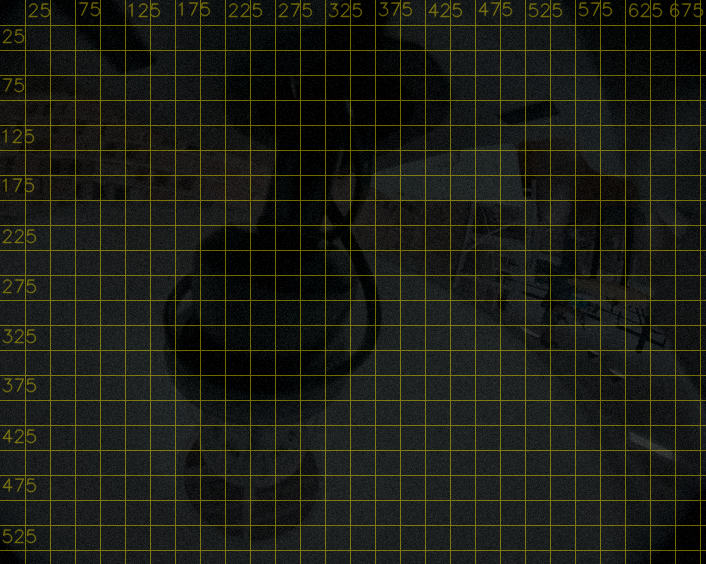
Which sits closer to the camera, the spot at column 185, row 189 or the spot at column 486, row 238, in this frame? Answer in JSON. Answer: {"result": "spot at column 185, row 189"}
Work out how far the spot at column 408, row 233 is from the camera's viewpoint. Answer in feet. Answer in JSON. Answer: {"result_ft": 3.8}
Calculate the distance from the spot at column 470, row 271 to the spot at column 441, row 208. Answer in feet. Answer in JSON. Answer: {"result_ft": 3.9}
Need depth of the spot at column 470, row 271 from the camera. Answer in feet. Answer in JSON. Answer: {"result_ft": 7.1}
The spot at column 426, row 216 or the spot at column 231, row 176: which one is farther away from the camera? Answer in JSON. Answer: {"result": "spot at column 426, row 216"}
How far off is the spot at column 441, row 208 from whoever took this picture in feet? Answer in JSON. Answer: {"result_ft": 4.5}
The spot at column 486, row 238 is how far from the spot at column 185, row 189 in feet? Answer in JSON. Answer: {"result_ft": 7.3}
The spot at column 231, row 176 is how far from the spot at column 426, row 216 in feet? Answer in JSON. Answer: {"result_ft": 3.9}
